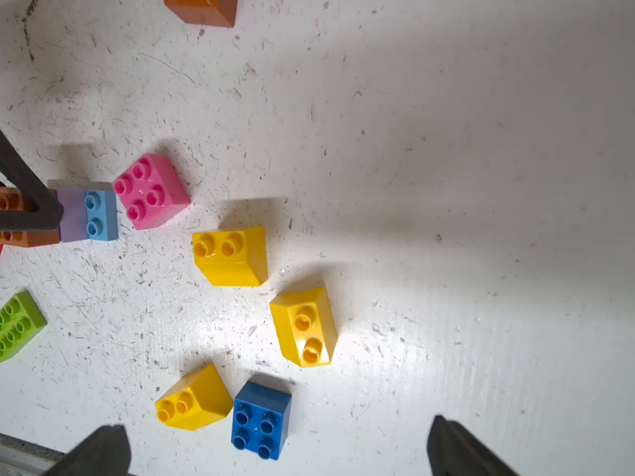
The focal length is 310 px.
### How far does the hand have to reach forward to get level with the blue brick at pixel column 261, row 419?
6.6 cm

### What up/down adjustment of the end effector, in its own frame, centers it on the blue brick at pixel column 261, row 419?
down: 7.0 cm

